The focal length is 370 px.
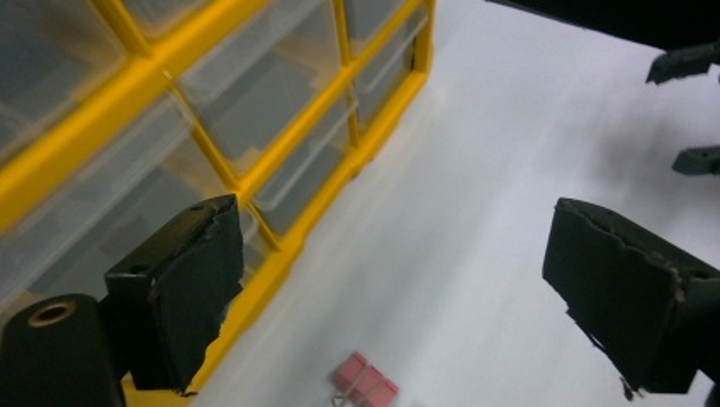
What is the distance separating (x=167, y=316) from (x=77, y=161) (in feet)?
0.321

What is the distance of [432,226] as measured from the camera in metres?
0.334

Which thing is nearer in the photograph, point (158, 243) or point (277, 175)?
point (158, 243)

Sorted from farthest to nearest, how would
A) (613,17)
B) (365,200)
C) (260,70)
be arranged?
(613,17) > (365,200) > (260,70)

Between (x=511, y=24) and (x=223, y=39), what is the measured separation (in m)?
0.421

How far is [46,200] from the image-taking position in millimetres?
125

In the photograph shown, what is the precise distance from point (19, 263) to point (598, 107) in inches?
18.50

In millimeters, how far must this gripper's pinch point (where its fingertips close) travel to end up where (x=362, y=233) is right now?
222

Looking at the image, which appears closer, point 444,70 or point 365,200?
point 365,200

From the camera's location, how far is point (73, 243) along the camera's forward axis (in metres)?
0.132

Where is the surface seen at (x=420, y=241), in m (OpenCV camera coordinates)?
(0.054, 0.033, 0.327)

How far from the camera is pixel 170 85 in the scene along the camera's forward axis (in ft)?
0.482

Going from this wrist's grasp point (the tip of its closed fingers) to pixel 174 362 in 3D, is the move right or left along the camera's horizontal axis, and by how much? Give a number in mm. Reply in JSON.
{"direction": "left", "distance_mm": 43}

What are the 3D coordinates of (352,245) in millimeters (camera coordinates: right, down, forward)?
(-7, 37, 330)

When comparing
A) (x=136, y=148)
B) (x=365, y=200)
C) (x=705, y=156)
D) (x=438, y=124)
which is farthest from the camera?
(x=438, y=124)

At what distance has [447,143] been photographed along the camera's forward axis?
378mm

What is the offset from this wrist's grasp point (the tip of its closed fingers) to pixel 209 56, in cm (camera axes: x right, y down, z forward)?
(-7.4, -7.1, 4.4)

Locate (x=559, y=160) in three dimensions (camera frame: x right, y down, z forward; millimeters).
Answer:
(196, -43, 360)

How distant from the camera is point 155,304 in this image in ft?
0.203

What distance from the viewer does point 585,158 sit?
1.178 feet

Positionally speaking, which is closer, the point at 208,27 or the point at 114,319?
the point at 114,319

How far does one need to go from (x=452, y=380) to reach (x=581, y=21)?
1.315 meters

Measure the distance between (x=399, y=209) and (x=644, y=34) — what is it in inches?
48.28

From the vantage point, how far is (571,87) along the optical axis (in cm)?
40.5

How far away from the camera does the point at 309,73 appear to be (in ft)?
0.771

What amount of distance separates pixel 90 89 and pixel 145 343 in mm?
107

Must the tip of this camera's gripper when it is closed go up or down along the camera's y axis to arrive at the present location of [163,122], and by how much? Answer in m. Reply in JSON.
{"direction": "up", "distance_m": 0.040}
